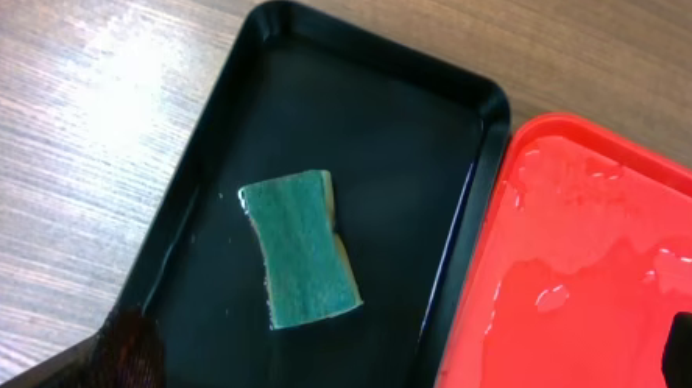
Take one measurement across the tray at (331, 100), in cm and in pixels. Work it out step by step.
Actual size ≈ 19.4 cm
Edge pixels: (163, 202), (458, 291)
Apparent size = √((458 − 163)² + (291 − 202)²) = 308 px
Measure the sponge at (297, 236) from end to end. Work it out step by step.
Actual size ≈ 8.9 cm
Edge pixels: (283, 178), (318, 320)
Apparent size = √((318 − 283)² + (320 − 178)²) = 146 px
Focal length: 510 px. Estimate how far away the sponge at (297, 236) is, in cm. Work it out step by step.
Depth = focal length × actual size / apparent size = 510 × 8.9 / 146 = 31.1 cm
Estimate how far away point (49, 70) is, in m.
0.33
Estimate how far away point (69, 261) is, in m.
0.31
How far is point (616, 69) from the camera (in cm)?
41.8
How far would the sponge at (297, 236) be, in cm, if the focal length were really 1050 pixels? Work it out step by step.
Depth = focal length × actual size / apparent size = 1050 × 8.9 / 146 = 64.0 cm
